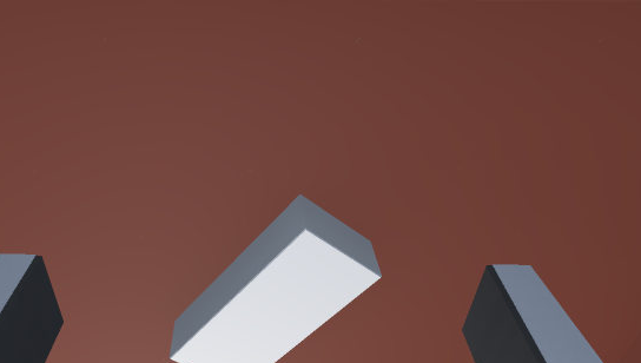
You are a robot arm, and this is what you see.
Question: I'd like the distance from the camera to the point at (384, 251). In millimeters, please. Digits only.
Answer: 175

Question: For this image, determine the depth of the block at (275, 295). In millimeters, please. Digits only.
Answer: 154

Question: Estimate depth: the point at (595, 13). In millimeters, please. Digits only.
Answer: 138

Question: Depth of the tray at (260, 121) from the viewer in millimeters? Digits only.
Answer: 141

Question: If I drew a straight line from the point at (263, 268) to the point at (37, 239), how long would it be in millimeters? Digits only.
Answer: 79

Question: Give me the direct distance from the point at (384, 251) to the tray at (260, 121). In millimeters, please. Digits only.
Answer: 68

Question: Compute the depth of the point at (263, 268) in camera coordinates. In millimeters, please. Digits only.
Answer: 148

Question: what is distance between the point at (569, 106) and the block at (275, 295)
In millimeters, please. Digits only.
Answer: 105

